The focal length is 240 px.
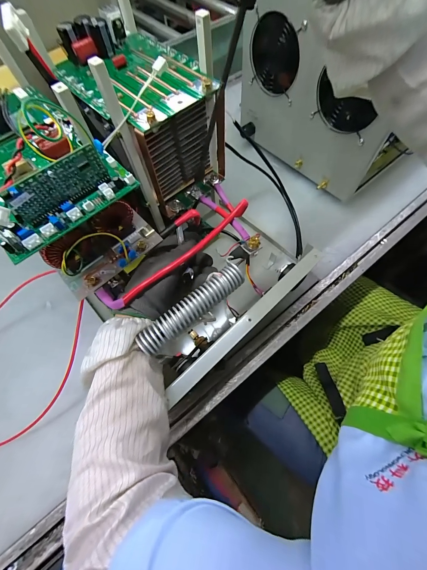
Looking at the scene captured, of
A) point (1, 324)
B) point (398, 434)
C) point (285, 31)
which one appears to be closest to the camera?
point (398, 434)

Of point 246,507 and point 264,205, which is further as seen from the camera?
point 246,507

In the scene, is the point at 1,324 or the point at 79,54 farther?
the point at 1,324

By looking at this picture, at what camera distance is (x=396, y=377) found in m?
0.217

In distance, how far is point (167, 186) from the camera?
367mm

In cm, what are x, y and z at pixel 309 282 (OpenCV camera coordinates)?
(17.9, -0.4, 45.1)

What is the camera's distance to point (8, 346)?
42.7cm

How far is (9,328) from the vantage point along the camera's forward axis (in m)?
0.435

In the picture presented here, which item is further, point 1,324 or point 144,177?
point 1,324

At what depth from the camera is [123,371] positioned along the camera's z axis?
0.251 meters

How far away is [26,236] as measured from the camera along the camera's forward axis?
197 millimetres

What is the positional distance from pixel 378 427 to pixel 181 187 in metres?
0.382

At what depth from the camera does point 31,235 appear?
0.646 feet

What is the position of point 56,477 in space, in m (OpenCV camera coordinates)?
(-0.220, 0.268, 0.339)

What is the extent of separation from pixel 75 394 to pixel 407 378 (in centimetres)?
42.7

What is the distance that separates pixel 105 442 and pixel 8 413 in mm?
281

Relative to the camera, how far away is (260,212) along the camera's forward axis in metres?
0.532

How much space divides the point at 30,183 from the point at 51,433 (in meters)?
0.360

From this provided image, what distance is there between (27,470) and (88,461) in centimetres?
23.8

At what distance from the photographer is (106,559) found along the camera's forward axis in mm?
166

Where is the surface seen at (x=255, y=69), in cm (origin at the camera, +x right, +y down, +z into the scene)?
(8.2, -41.4, 46.7)

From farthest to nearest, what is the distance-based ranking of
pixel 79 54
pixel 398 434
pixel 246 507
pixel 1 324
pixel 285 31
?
pixel 246 507
pixel 1 324
pixel 285 31
pixel 79 54
pixel 398 434

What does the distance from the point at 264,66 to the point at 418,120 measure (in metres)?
0.340
